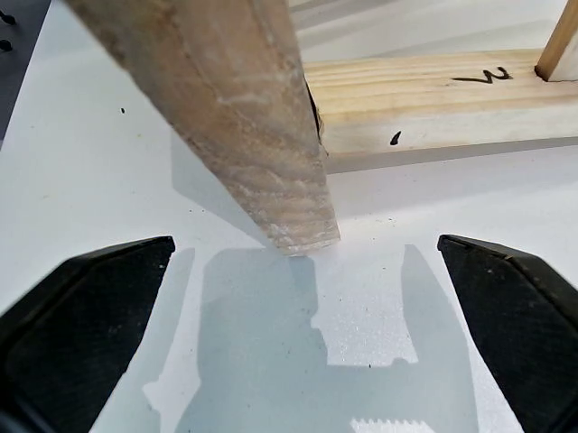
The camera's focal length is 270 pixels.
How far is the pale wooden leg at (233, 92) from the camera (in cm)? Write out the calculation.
Actual span ≈ 2.9 cm
Opposite edges: (182, 137), (295, 41)
Span in the image = √((295 - 182)² + (137 - 41)²) = 148 px
Distance = focal length · actual span / span in the image = 270 · 2.9 / 148 = 5.3 cm
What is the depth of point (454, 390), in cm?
10.2
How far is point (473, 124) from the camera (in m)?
0.12
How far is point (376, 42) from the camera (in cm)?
18.6
